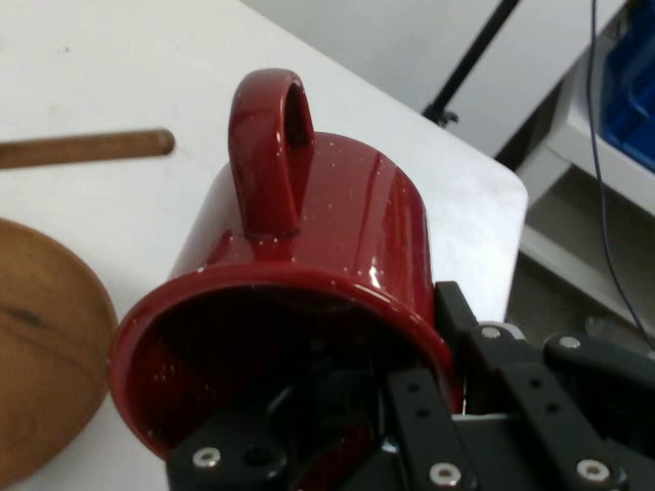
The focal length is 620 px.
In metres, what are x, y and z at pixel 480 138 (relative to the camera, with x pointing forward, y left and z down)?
(1.058, -0.259, -0.181)

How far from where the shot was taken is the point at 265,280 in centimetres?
13.2

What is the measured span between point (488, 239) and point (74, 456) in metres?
0.383

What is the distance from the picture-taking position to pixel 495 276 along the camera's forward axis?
0.521 m

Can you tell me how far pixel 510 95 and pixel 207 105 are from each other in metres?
0.643

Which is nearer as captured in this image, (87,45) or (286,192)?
(286,192)

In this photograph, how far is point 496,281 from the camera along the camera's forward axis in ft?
1.694

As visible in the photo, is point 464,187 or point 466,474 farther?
point 464,187

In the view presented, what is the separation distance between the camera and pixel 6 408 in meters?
0.272

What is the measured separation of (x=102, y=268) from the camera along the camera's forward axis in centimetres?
36.3

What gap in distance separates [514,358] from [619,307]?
4.341 ft

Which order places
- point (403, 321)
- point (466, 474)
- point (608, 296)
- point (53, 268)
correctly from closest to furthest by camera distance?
point (466, 474)
point (403, 321)
point (53, 268)
point (608, 296)

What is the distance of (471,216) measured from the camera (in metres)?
0.562

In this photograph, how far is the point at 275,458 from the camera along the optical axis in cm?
10.9

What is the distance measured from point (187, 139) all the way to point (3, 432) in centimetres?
25.5

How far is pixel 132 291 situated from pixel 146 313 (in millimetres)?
233

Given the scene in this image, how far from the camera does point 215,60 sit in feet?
1.772

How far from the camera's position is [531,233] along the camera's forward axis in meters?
1.349

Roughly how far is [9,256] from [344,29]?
0.771m

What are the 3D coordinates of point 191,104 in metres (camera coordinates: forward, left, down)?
(0.489, 0.107, -0.110)

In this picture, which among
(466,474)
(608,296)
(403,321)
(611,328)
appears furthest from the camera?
(611,328)

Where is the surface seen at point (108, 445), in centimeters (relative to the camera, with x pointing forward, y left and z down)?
(30.0, 10.5, 9.6)

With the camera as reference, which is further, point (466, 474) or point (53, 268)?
point (53, 268)
